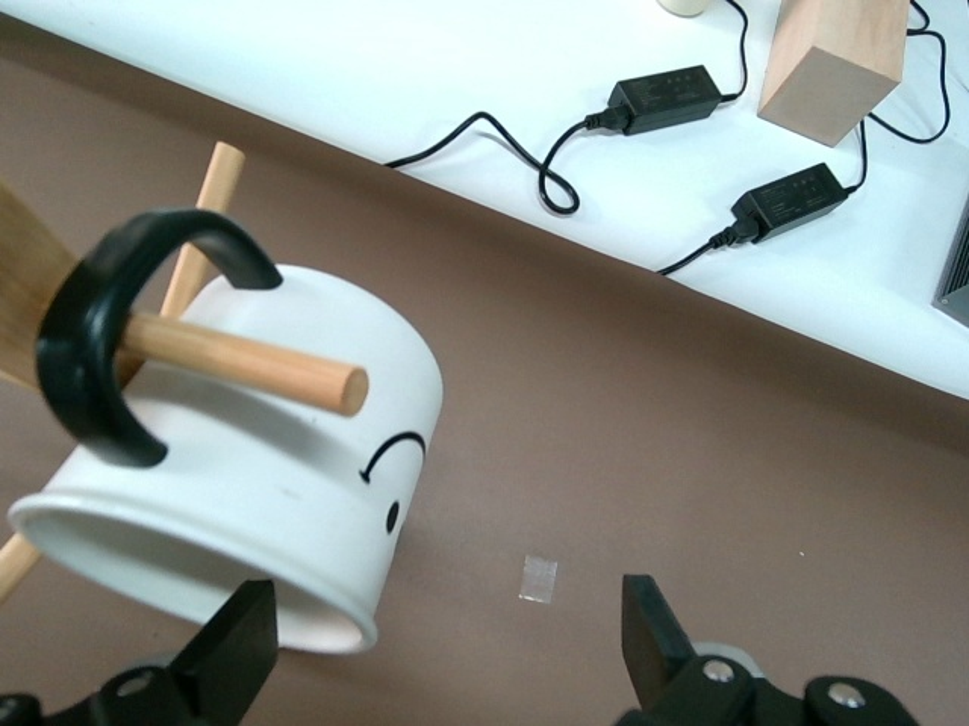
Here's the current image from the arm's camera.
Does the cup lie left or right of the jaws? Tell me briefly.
My answer: left.
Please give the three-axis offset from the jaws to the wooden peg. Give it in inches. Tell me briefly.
Roughly 1.3in to the left, 2.7in up and 1.9in back.
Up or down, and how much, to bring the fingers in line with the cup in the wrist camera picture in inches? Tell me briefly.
Shift 1.7in up to line up.
